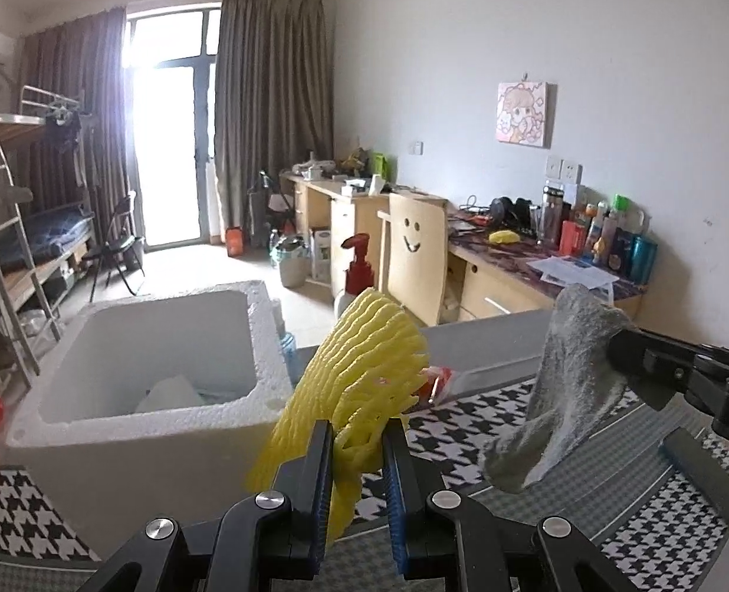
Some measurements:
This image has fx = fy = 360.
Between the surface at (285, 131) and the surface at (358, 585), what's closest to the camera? The surface at (358, 585)
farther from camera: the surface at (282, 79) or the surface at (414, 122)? The surface at (282, 79)
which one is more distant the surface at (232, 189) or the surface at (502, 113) The surface at (232, 189)
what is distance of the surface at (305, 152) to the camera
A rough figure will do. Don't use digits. Three hundred fifty-two centimetres
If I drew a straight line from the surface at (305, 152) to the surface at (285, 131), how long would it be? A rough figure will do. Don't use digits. Thirty-one centimetres
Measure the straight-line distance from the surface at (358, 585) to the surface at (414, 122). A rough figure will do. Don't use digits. Two hundred forty centimetres
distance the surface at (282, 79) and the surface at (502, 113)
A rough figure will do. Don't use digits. Two hundred fifty-eight centimetres
